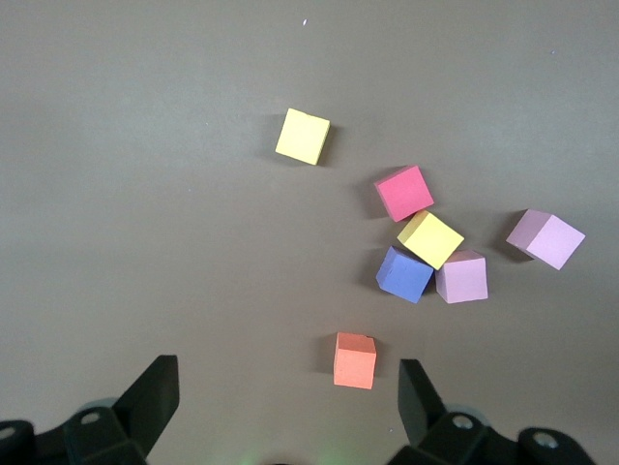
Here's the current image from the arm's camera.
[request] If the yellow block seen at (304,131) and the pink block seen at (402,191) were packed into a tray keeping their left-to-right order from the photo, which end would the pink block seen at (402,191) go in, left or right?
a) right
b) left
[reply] a)
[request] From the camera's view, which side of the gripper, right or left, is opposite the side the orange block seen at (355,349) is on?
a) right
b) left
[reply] b)
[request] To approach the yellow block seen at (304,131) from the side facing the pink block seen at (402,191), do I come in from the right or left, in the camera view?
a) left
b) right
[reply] b)
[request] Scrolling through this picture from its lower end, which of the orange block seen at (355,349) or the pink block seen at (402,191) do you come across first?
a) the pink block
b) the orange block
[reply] b)
